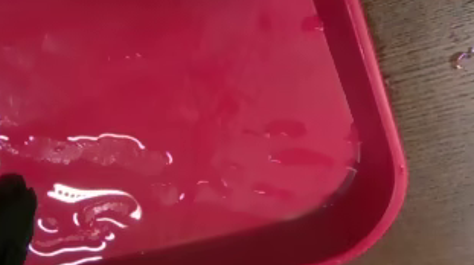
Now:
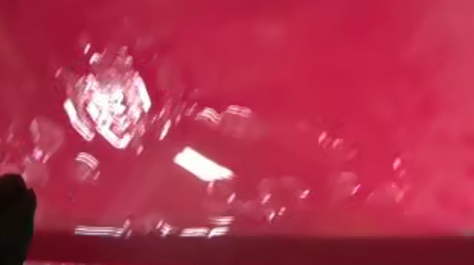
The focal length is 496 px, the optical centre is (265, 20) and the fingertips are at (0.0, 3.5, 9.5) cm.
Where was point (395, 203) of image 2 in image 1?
[221, 201]
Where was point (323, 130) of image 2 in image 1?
[137, 141]
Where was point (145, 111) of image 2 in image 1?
out of view
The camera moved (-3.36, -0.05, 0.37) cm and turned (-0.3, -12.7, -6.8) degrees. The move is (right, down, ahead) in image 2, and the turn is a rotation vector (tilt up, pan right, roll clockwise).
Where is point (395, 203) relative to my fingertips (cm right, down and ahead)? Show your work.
Match in image 1: (221, 201)
Lens distortion: small
Without the rotation = (221, 201) rotated by (0.3, 12.7, 6.8) degrees = (310, 198)
Disparity in x = 310 - 395 = -85 px
Pixels from centre = 310 - 265 = 45 px
Depth = (focal length · move right - pixels from centre · move ahead) / disparity = (496 · (-3.36) - 45 · 0.37) / (-85) = (-1666.56 - 16.65) / (-85) = -1683.21 / (-85) = 19.8 cm
Right of the camera = (x - centre x) · depth / focal length = (395 - 265) · 19.8 / 496 = 5.2 cm
Down from the camera = (y - centre y) · depth / focal length = (203 - 20) · 19.8 / 496 = 7.3 cm
From the fingertips = (right, down, depth) - fingertips = (5.2, 7.3, 19.8) - (0.0, 3.5, 9.5) = (5.2, 3.8, 10.3) cm
Would closing now pinch that exact spot? no
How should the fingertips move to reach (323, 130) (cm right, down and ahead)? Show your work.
Match in image 1: (137, 141)
Lens distortion: small
Without the rotation = (137, 141) rotated by (0.3, 12.7, 6.8) degrees = (237, 125)
Disparity in x = 237 - 323 = -86 px
Pixels from centre = 237 - 265 = -28 px
Depth = (focal length · move right - pixels from centre · move ahead) / disparity = (496 · (-3.36) - (-28) · 0.37) / (-86) = (-1666.56 - (-10.36)) / (-86) = -1656.2 / (-86) = 19.3 cm
Right of the camera = (x - centre x) · depth / focal length = (323 - 265) · 19.3 / 496 = 2.3 cm
Down from the camera = (y - centre y) · depth / focal length = (130 - 20) · 19.3 / 496 = 4.3 cm
From the fingertips = (right, down, depth) - fingertips = (2.3, 4.3, 19.3) - (0.0, 3.5, 9.5) = (2.3, 0.8, 9.8) cm
Would closing now pinch that exact spot? no
